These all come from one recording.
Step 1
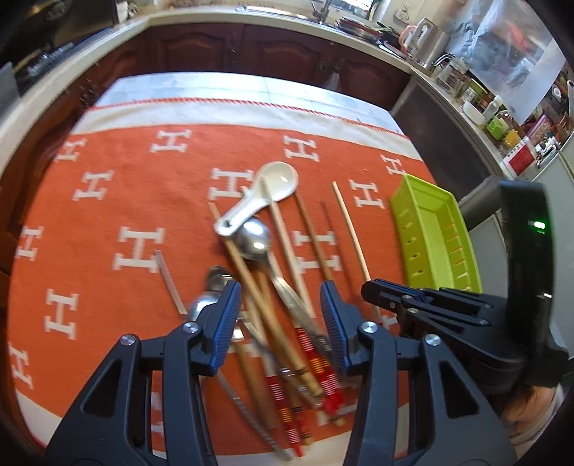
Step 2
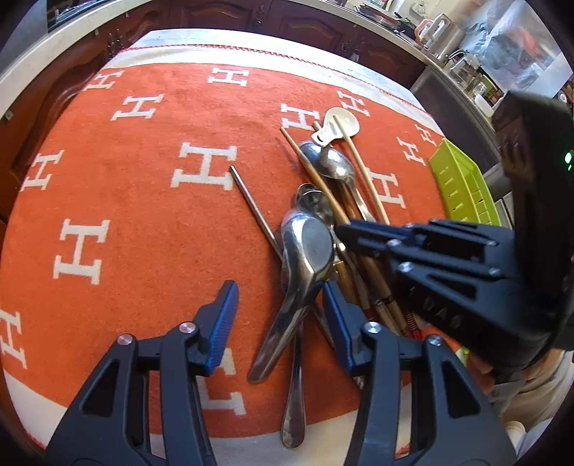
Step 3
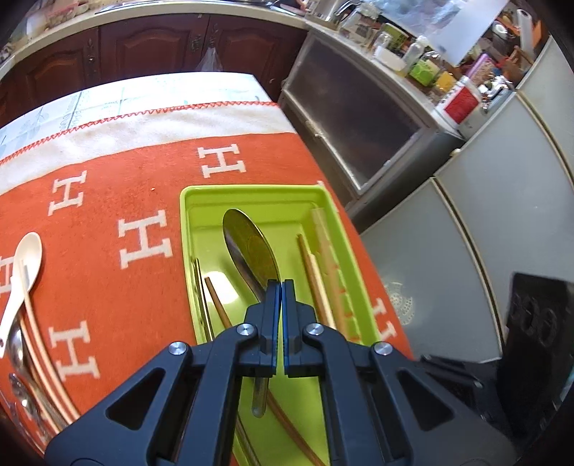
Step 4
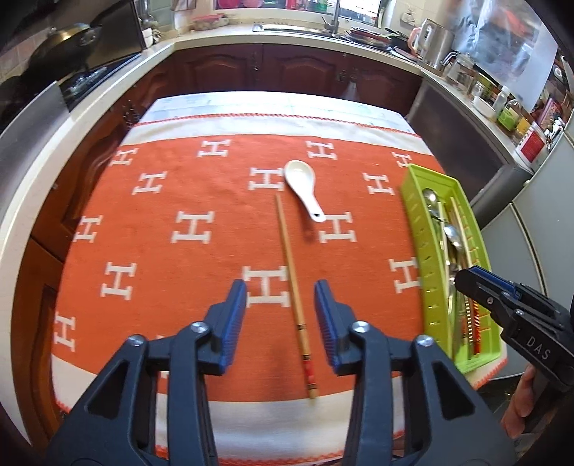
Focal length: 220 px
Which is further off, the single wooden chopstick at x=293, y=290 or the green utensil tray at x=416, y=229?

Ranking the single wooden chopstick at x=293, y=290 and the green utensil tray at x=416, y=229 by depth, the farther comes out as the green utensil tray.

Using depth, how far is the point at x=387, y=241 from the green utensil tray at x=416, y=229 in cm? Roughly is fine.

The distance from the point at x=387, y=241 to the green utensil tray at x=416, y=229 is 5 cm.

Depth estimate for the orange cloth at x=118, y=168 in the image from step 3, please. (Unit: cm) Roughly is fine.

In camera coordinates, the orange cloth at x=118, y=168 in the image from step 3 has a depth of 17 cm.

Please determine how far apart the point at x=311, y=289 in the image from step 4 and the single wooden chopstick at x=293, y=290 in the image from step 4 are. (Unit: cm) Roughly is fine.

From the point at x=311, y=289 in the image from step 4 to the single wooden chopstick at x=293, y=290 in the image from step 4 it is 2 cm.

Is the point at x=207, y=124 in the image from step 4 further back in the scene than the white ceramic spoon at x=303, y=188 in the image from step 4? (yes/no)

Yes.

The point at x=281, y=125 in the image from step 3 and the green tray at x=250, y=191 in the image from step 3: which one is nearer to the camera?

Of the point at x=281, y=125 in the image from step 3 and the green tray at x=250, y=191 in the image from step 3, nearest the camera position is the green tray at x=250, y=191 in the image from step 3.

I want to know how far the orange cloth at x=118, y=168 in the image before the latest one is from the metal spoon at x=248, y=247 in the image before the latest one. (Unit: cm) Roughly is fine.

Taking depth into account, the orange cloth at x=118, y=168 in the image before the latest one and the metal spoon at x=248, y=247 in the image before the latest one are 16 cm apart.

